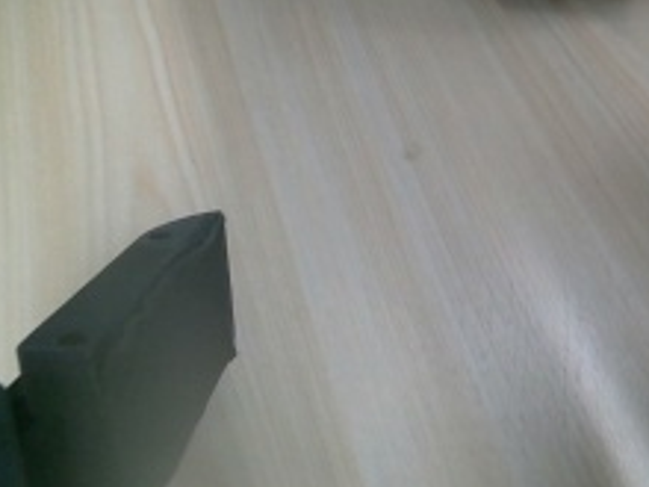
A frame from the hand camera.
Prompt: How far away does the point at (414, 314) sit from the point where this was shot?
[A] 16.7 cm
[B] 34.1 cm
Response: A

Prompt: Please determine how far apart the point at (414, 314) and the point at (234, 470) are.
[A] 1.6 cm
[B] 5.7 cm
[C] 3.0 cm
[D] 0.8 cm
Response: B

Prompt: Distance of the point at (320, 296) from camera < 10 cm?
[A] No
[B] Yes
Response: A

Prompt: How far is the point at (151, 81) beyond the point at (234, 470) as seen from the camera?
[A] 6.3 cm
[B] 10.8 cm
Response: A

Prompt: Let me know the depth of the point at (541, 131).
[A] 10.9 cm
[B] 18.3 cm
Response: B

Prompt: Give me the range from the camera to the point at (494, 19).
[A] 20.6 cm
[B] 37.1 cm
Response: A

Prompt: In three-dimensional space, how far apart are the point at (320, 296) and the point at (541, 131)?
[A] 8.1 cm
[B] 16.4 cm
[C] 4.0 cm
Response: A

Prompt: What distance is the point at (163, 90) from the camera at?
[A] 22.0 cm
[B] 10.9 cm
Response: A

